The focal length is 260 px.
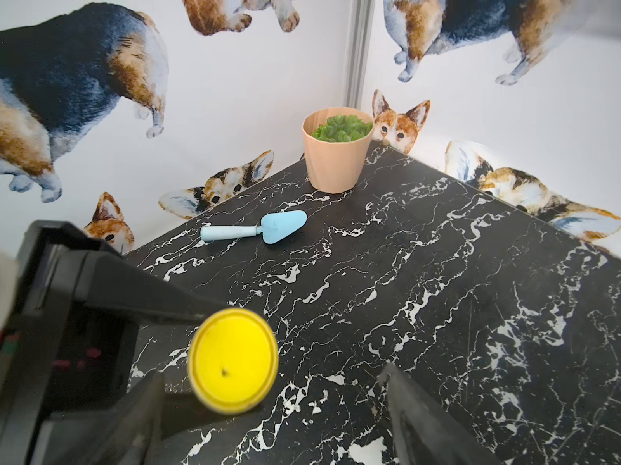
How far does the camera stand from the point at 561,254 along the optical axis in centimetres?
47.4

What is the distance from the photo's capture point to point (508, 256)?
1.538 feet

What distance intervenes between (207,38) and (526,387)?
634mm

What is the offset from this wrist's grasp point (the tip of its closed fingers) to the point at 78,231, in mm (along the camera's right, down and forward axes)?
(-93, -52, 11)

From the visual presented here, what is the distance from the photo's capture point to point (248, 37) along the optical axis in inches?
17.84

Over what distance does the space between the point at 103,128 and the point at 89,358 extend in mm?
416

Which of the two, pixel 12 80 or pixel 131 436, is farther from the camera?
pixel 12 80

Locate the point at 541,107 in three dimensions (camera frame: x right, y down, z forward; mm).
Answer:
(383, -196, 499)

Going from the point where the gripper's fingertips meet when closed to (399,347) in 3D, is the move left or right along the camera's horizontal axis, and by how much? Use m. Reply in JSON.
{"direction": "right", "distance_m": 0.129}

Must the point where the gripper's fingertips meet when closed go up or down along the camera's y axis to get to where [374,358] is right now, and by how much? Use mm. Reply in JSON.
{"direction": "down", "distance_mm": 104}

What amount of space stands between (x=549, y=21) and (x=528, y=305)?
39.6 cm

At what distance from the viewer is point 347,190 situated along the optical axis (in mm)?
570

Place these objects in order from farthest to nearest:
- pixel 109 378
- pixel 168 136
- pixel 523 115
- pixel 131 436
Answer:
1. pixel 523 115
2. pixel 168 136
3. pixel 109 378
4. pixel 131 436

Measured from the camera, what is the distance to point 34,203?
357mm

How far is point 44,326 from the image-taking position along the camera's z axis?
8.0cm

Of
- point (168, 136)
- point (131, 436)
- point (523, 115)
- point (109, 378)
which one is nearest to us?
point (131, 436)

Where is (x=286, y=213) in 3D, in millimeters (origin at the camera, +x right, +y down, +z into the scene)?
(-50, -33, 500)

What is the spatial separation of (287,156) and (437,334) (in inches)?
19.31

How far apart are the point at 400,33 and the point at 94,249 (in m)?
0.670

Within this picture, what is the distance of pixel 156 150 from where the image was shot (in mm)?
446

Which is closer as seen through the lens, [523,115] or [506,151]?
[523,115]

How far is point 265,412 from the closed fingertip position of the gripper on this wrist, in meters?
0.269

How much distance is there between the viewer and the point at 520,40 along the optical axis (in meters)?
0.475

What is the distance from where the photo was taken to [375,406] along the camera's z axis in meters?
0.322

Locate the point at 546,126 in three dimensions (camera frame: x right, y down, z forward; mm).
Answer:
(396, -169, 506)

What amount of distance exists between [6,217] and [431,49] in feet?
2.631

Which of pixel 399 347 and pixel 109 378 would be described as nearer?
pixel 109 378
